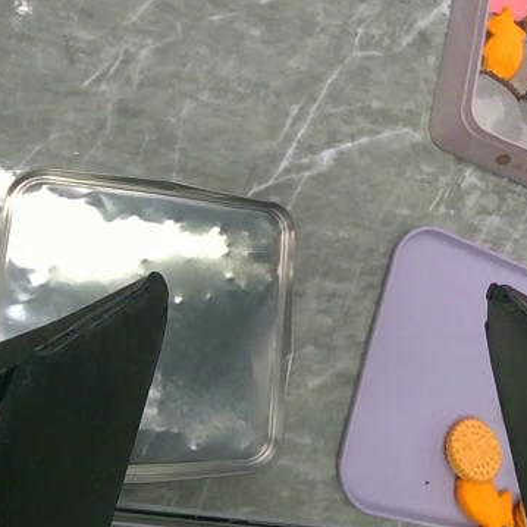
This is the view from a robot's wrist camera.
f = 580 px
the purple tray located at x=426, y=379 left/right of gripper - Right.
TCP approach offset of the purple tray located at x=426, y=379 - 11.4 centimeters.
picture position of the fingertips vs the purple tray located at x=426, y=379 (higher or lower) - Higher.
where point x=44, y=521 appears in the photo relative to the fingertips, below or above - Below.
